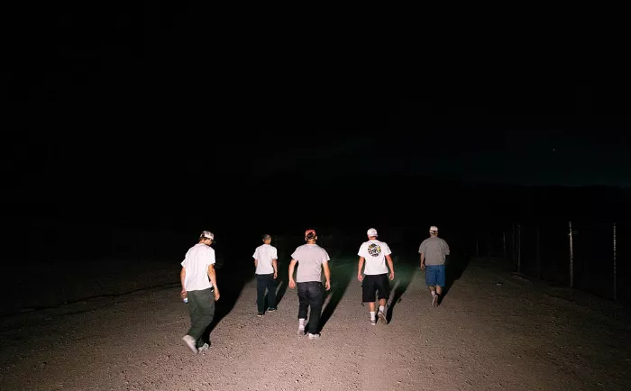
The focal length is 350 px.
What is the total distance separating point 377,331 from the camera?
6980 millimetres

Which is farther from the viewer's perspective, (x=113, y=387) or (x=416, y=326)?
(x=416, y=326)

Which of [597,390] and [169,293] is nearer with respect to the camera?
[597,390]

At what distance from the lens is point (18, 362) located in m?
5.63

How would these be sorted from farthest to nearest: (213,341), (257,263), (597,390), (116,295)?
(116,295) → (257,263) → (213,341) → (597,390)

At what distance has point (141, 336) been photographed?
22.4 ft

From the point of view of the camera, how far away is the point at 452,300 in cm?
931

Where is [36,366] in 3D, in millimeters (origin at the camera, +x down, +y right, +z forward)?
(2687, -4388, 5480)

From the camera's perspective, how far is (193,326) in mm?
5914

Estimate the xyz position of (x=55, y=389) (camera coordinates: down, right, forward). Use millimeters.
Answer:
(2644, -3539, 4742)

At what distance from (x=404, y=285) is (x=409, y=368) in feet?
20.7

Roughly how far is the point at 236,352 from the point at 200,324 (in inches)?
30.9

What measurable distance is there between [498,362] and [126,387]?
553 centimetres

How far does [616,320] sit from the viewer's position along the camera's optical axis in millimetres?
7801

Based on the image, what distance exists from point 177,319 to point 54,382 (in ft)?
9.87

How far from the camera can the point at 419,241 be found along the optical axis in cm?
2900

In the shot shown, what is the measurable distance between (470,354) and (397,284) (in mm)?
5779

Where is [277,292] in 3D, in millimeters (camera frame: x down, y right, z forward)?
(3003, -1187, 10797)

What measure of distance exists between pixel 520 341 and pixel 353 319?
10.6ft

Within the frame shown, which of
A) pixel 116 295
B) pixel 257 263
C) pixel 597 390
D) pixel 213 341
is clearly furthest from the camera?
pixel 116 295

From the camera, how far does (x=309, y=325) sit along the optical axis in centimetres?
655

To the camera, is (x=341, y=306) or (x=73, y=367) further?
(x=341, y=306)

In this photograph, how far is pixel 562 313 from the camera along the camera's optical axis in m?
8.20
